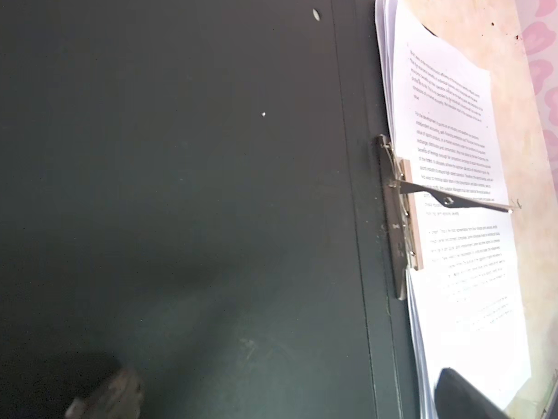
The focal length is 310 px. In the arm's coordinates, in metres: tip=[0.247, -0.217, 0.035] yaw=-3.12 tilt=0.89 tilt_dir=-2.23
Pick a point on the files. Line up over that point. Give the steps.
Files: pixel (454, 93)
Where the gripper would land: (230, 364)
Offset right in the picture ≈ 0.232 m
Offset up in the picture ≈ 0.187 m
Picture right, in the arm's axes = (cos(yaw), sin(yaw)) = (cos(-3.12), sin(-3.12)) = (-1.000, -0.022)
Picture up, in the arm's axes = (-sin(yaw), cos(yaw)) = (0.022, -1.000)
Move = offset right × picture right + offset up × picture up = 0.232 × (-1.000, -0.022) + 0.187 × (0.022, -1.000) = (-0.228, -0.192) m
Target = tip + move = (0.247, -0.217) + (-0.228, -0.192) = (0.019, -0.409) m
Length of the move = √((-0.228)² + (-0.192)²) = 0.298 m
Already lined up (within 0.02 m)? 0.298 ≥ 0.02, so no
